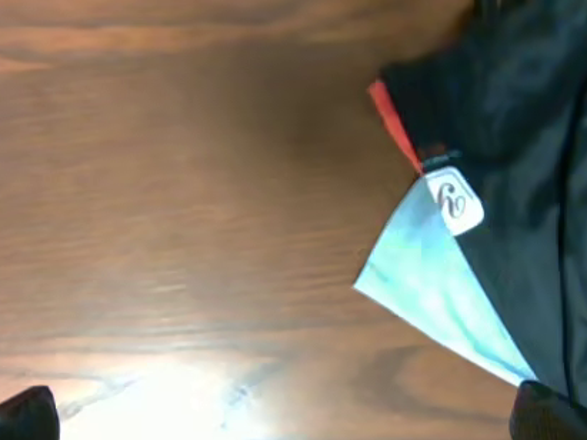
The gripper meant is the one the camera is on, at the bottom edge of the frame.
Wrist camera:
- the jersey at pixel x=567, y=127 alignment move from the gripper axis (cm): 15.8 right and 2.8 up
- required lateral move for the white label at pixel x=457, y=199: right
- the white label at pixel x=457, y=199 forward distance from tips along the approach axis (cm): 17.0
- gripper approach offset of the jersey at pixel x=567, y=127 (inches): 7.4
